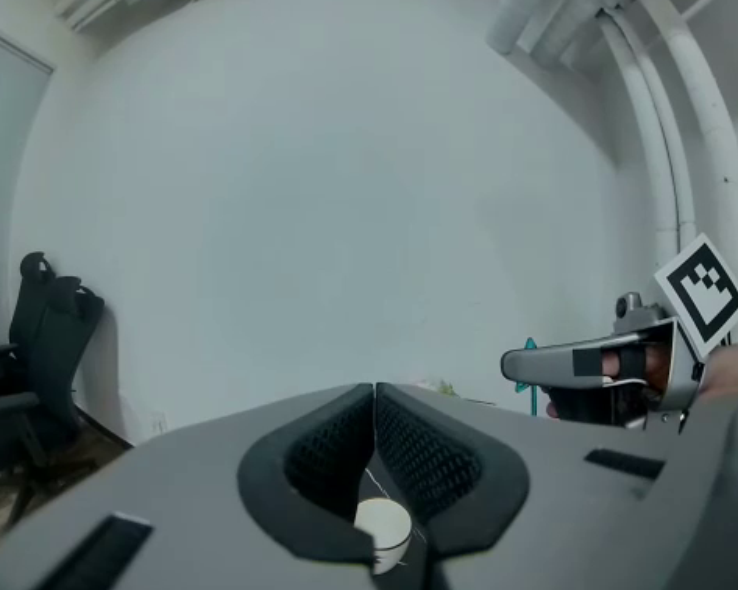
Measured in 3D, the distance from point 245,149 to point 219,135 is 0.158 meters.
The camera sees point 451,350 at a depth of 0.745 meters.
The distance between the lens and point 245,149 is 0.701 meters.
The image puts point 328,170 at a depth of 0.699 meters.
